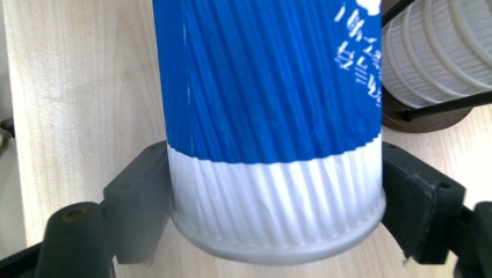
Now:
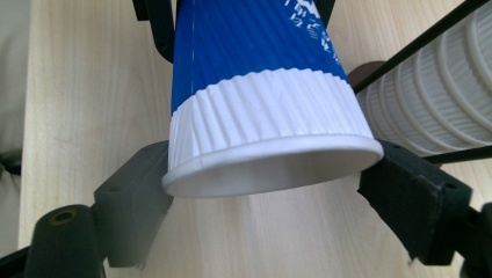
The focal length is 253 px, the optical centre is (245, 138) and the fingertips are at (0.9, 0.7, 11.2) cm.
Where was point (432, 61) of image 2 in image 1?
out of view
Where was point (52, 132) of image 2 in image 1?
[41, 91]
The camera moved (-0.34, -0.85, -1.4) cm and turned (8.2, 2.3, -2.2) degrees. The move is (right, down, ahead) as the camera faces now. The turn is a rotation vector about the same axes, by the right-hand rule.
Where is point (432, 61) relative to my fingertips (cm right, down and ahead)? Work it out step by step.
Same point in image 1: out of view, so can't triangulate
Estimated depth ≈ 13.5 cm
Right of the camera = (x - centre x) × depth / focal length = (432 - 245) × 13.5 / 253 = 10.0 cm
Down from the camera = (y - centre y) × depth / focal length = (61 - 138) × 13.5 / 253 = -4.1 cm
Offset = (right, down, depth) - fingertips = (10.0, -4.1, 13.5) - (0.9, 0.7, 11.2) = (9.1, -4.8, 2.3) cm
Between the fingers? no
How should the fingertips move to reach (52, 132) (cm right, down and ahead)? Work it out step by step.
Same point in image 1: (41, 91)
Lens distortion: small
With the camera's turn undone = (41, 91) rotated by (-8.2, -2.3, 2.2) degrees = (29, 119)
Shift in x = 29 - 52 = -23 px
Pixels from centre = 29 - 245 = -216 px
Depth = (focal length × move right - pixels from centre × move ahead) / shift = (253 × (-0.34) - (-216) × (-1.4)) / (-23) = (-86.02 - 302.4) / (-23) = -388.42 / (-23) = 16.9 cm
Right of the camera = (x - centre x) × depth / focal length = (52 - 245) × 16.9 / 253 = -12.9 cm
Down from the camera = (y - centre y) × depth / focal length = (132 - 138) × 16.9 / 253 = -0.4 cm
Offset = (right, down, depth) - fingertips = (-12.9, -0.4, 16.9) - (0.9, 0.7, 11.2) = (-13.8, -1.1, 5.7) cm
Between the fingers? no
